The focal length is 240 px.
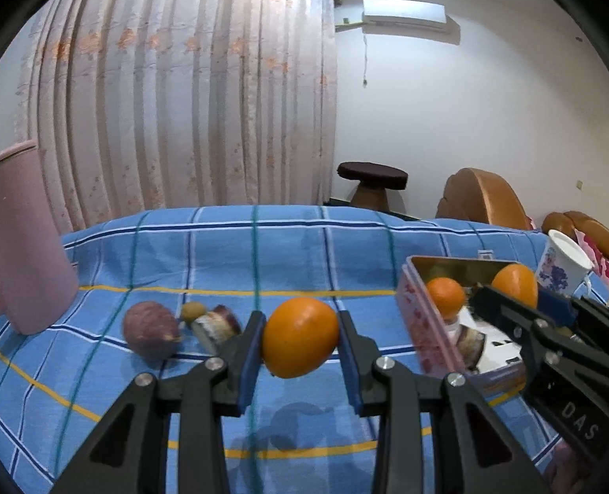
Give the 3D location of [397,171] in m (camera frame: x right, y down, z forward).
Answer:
(0.802, -0.657, 1.908)

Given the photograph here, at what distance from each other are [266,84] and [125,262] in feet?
4.813

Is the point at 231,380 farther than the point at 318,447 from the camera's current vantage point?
No

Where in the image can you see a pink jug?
(26,240)

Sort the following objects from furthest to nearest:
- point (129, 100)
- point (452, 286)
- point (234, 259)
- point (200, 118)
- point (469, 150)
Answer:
1. point (469, 150)
2. point (200, 118)
3. point (129, 100)
4. point (234, 259)
5. point (452, 286)

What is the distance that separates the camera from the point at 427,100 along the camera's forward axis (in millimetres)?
1770

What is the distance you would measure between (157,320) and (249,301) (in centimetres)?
10.0

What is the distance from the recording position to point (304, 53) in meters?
1.465

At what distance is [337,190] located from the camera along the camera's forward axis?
2546 millimetres

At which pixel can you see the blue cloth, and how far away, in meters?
[290, 255], 0.258 meters

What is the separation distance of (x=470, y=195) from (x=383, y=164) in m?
1.246

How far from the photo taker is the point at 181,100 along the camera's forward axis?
830mm

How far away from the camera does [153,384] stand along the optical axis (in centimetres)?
5.8

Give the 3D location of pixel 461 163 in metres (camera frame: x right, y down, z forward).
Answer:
(1.536, -0.841, 1.900)

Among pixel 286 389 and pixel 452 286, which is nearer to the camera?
pixel 286 389

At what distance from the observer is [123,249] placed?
0.244 meters

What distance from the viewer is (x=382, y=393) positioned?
0.214 ft

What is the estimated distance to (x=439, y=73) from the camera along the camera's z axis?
157.6cm

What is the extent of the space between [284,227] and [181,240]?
0.398 ft
